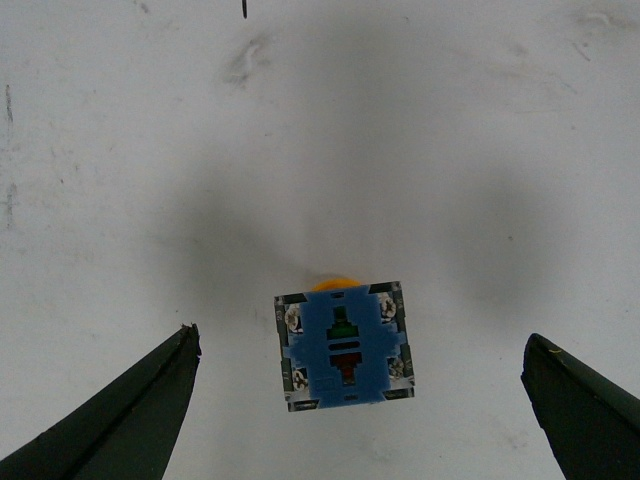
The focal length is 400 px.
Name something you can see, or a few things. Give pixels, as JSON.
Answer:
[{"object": "cap", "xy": [336, 285]}]

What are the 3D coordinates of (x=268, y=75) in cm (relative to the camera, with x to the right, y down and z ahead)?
(-2.6, -8.4, 19.5)

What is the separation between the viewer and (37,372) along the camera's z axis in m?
0.178

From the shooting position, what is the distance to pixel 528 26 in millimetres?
196

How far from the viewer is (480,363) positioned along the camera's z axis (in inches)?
6.81

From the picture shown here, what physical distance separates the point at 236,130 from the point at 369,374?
5.40 inches

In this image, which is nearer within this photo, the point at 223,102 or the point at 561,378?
the point at 561,378

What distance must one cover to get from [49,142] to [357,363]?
188 mm

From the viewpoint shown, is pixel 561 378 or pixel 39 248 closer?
pixel 561 378

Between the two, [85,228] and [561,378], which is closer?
[561,378]

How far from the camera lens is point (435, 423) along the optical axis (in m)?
0.170

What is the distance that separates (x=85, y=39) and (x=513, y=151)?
0.220 meters

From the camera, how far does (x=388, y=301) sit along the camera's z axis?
103 mm

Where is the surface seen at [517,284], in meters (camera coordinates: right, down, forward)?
(0.088, 0.018, 0.177)

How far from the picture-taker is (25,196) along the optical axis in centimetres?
19.0

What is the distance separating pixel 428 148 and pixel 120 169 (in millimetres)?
148

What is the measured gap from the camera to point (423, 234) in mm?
182

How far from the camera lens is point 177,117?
19.3 centimetres
